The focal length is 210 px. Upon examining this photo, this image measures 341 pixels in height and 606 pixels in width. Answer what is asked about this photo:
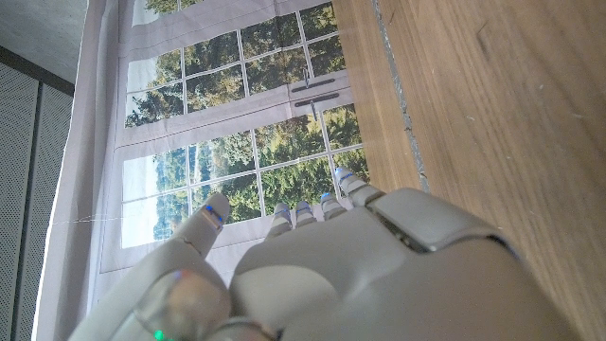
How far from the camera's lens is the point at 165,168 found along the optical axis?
23.83 inches

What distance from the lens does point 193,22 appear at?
0.721 metres

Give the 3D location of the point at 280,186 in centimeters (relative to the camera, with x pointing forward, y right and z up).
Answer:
(55.5, -4.5, -2.5)

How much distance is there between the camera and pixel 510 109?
14.0cm

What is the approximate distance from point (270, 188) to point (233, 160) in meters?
0.131

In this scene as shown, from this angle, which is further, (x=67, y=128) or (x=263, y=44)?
(x=67, y=128)

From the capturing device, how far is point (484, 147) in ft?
0.544

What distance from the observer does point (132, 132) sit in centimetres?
64.8

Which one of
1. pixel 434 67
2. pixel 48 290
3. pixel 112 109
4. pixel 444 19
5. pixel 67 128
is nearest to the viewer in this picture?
pixel 444 19

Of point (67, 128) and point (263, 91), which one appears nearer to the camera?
point (263, 91)

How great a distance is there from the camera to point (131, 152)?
63.1cm

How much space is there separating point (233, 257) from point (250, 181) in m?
0.179

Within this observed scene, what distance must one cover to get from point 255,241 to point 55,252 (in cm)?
52.8

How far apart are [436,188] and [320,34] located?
0.573 meters

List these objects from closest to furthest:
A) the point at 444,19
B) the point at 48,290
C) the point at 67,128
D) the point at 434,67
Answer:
the point at 444,19
the point at 434,67
the point at 48,290
the point at 67,128

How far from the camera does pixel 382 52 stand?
331 mm

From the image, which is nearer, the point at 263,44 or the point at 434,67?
the point at 434,67

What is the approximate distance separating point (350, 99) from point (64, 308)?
87.7 centimetres

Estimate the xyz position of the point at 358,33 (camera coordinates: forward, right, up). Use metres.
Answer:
(0.439, 0.125, 0.270)

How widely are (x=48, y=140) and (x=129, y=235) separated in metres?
1.086

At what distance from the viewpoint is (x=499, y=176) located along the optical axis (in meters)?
0.156

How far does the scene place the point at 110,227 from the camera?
580 millimetres

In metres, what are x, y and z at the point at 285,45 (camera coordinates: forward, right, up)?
(0.646, -0.039, 0.363)
